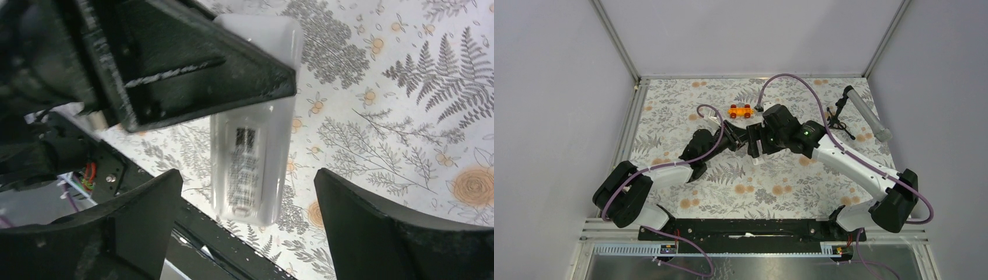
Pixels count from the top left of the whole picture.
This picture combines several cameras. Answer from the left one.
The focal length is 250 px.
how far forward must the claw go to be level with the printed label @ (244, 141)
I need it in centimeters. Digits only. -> 1.1
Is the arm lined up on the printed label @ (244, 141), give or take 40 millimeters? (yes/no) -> yes
